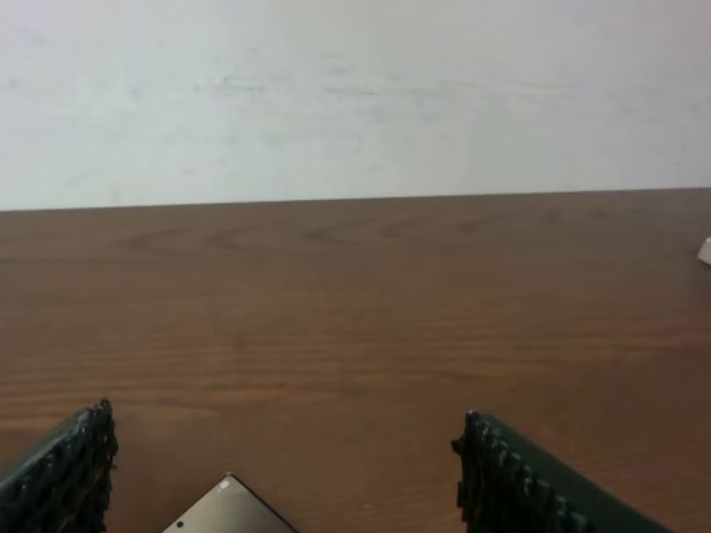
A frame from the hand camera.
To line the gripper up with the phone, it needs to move 1.3 inches to the left.
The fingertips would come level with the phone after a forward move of 4.0 inches.
